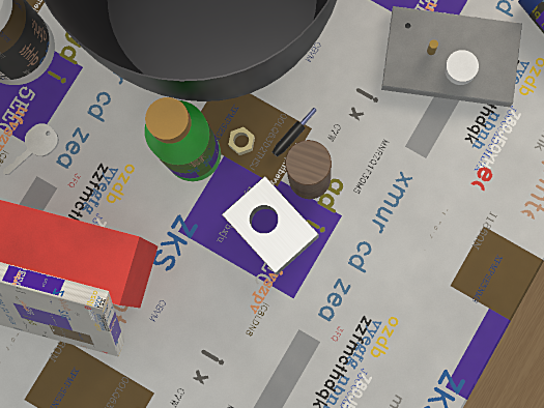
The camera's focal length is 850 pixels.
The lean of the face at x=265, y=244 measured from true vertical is 90°.
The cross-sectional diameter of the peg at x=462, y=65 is 1 in.
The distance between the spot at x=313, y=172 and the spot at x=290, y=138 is 3 in.
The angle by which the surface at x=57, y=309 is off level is 68°.
